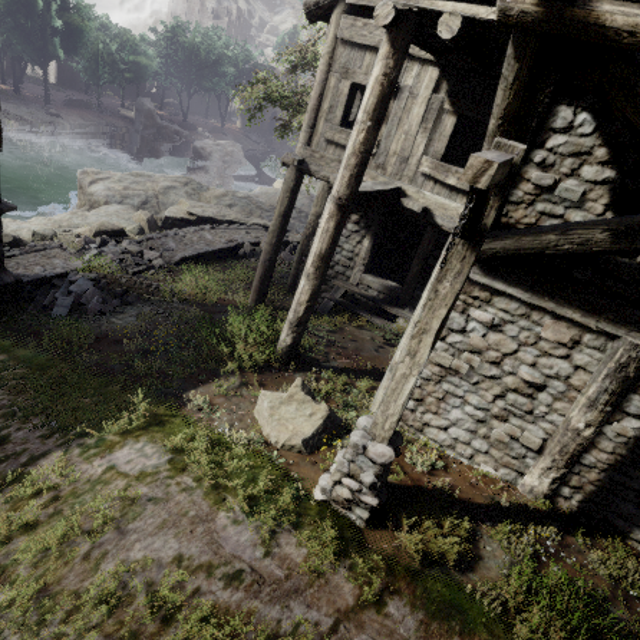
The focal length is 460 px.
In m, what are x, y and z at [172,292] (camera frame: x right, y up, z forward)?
(-4.13, 0.79, 12.53)

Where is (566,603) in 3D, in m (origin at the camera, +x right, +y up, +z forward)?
(2.70, -3.12, 5.32)

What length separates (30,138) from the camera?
34.9 metres

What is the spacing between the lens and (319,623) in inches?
179

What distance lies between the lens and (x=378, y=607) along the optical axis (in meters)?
4.87

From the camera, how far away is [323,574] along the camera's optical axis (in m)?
5.03

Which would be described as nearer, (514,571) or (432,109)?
(514,571)

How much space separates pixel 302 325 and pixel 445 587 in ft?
16.2

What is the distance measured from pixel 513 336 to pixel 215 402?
483cm

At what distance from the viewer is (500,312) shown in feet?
22.7

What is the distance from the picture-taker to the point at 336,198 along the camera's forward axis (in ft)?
25.5

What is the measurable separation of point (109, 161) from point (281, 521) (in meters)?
41.0

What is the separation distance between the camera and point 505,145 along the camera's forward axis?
13.7ft

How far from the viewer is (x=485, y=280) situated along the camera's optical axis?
6.82m

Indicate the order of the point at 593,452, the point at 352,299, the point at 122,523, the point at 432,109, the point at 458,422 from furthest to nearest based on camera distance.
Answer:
the point at 352,299 → the point at 432,109 → the point at 458,422 → the point at 593,452 → the point at 122,523

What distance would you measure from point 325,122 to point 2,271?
8167mm

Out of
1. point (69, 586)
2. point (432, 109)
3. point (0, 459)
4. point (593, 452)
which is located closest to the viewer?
point (69, 586)

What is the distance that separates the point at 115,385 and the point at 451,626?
6.15 meters

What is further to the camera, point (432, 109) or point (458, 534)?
point (432, 109)

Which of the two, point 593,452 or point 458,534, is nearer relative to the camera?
point 458,534

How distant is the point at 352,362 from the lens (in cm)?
1021

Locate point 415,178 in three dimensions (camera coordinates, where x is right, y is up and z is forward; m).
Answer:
(1.94, 2.92, 9.64)

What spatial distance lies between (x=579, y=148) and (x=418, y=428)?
15.5ft
